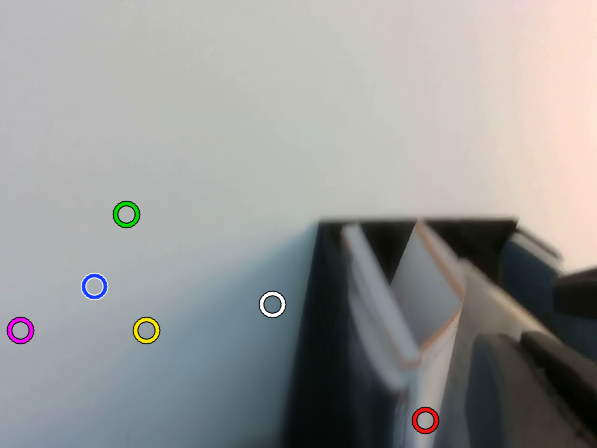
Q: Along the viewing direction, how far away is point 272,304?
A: 62.2 centimetres
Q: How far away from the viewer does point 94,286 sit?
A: 52.1 centimetres
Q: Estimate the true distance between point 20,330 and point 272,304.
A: 24.9 centimetres
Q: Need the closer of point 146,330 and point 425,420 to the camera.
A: point 425,420
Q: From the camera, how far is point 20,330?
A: 50.8 centimetres
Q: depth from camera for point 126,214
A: 50.5 centimetres
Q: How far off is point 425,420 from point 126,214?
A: 31.3 centimetres
